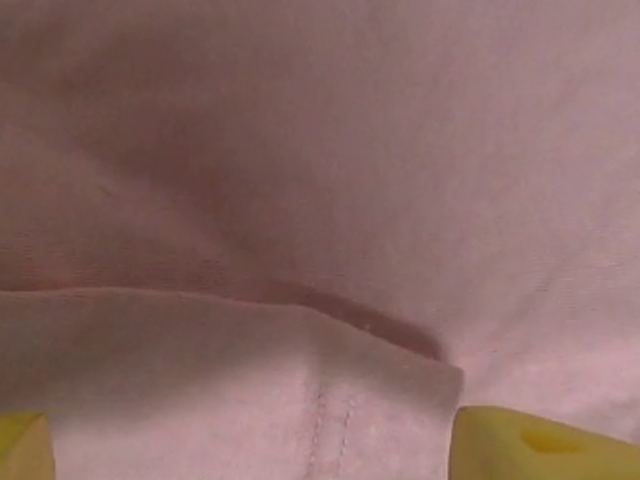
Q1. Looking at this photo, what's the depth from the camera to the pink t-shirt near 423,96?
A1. 15.8 centimetres

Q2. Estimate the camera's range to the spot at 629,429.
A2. 16.7 centimetres

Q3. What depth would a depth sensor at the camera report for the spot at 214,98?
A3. 15.8 centimetres

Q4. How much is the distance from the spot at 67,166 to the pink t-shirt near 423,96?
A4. 7.9 centimetres

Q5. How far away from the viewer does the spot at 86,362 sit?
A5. 13.9 centimetres

